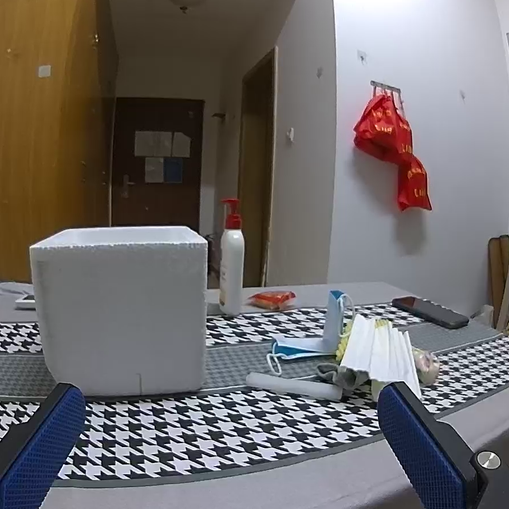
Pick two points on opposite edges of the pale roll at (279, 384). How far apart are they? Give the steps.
Physical size ~ 10.7 cm
Endpoints: (246, 380), (342, 394)
Size in the image = sqrt((342 - 246)**2 + (394 - 380)**2) = 97 px
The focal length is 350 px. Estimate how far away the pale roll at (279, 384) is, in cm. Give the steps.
Depth = focal length * physical size / size in the image = 350 * 10.7 / 97 = 38.6 cm
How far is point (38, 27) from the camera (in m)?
1.140
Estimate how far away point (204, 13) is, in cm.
241.5
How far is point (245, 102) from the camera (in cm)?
286.7
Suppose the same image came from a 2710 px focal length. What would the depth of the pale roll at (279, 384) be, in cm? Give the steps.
Depth = focal length * physical size / size in the image = 2710 * 10.7 / 97 = 298.9 cm
